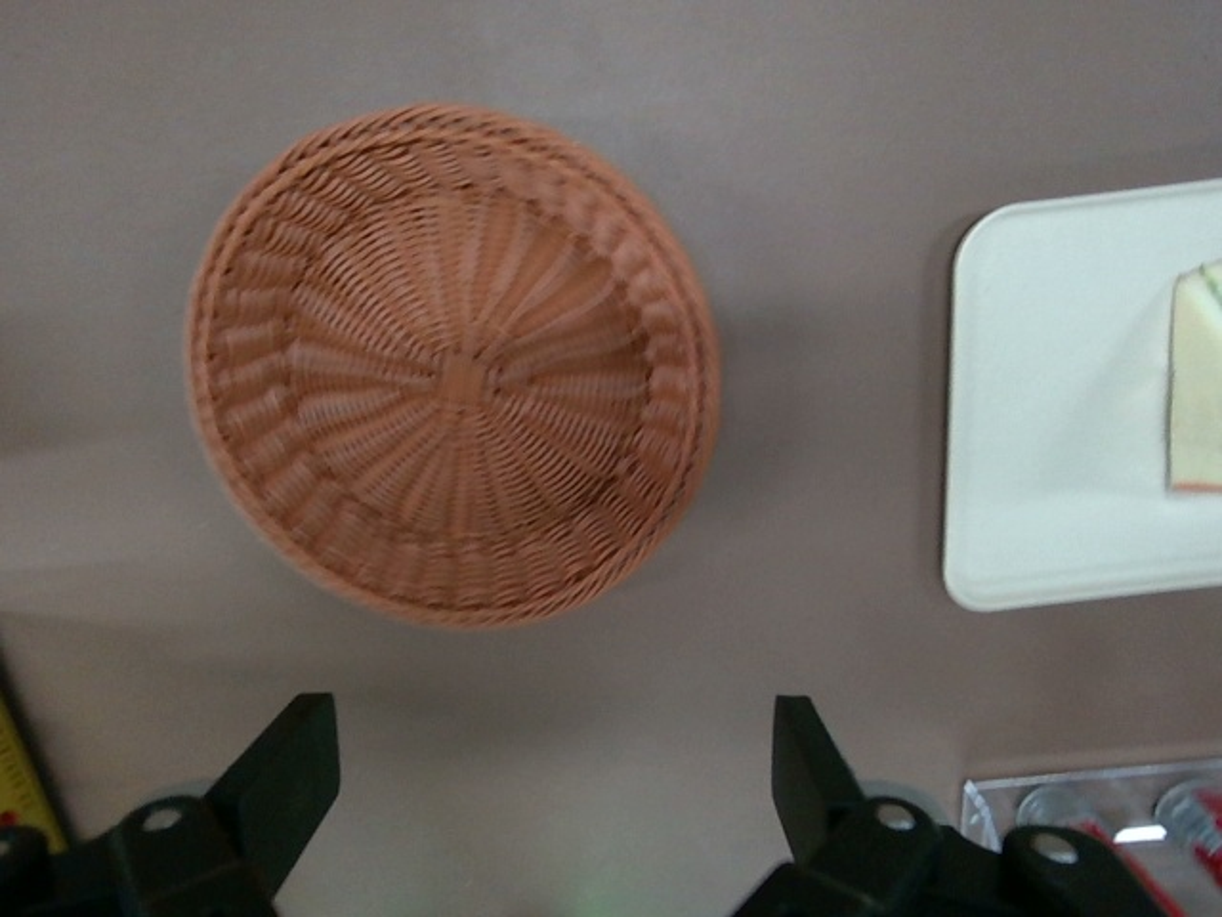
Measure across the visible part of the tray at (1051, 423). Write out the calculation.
Physical size: about 26.8 cm
Opposite edges: (1082, 197), (1082, 600)
Size in the image = 600 - 197 = 403 px
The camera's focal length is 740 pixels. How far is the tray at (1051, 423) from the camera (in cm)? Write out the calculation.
Depth = focal length * physical size / size in the image = 740 * 26.8 / 403 = 49.2 cm
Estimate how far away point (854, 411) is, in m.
0.470
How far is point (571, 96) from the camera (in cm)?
40.7
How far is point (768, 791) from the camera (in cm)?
57.1
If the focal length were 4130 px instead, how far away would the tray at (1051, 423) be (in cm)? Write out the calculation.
Depth = focal length * physical size / size in the image = 4130 * 26.8 / 403 = 274.7 cm
